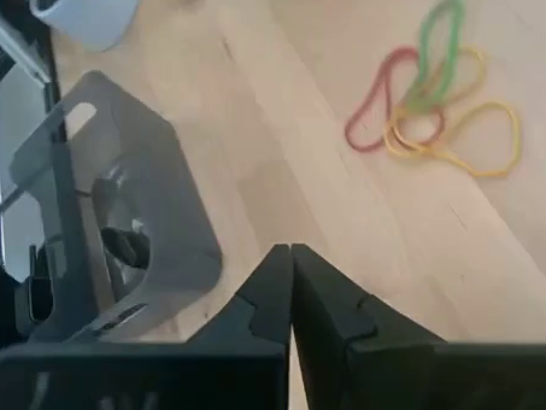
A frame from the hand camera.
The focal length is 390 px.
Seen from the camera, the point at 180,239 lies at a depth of 26 centimeters.
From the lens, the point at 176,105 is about 37 centimeters away.
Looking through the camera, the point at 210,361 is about 3 centimeters away.
